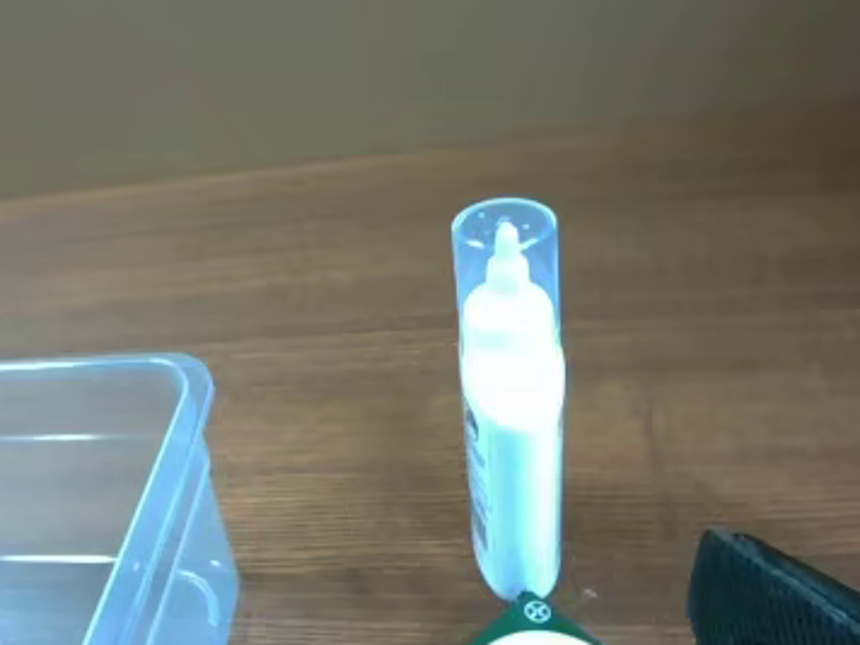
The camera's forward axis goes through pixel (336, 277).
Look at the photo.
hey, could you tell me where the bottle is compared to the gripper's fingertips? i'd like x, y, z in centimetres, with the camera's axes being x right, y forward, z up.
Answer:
4.7, 12.2, 0.2
